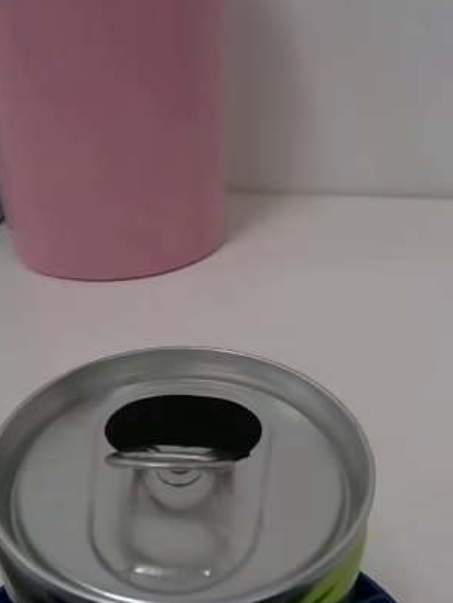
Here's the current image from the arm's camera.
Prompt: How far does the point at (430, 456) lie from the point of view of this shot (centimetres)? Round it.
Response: 23cm

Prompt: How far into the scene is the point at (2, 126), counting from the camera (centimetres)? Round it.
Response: 34cm

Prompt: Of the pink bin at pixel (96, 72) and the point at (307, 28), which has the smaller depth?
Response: the pink bin at pixel (96, 72)

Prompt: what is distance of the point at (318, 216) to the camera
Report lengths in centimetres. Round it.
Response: 46cm

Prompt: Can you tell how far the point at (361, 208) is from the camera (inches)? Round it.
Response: 18in

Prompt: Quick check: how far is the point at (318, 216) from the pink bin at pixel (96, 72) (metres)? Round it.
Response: 0.20m

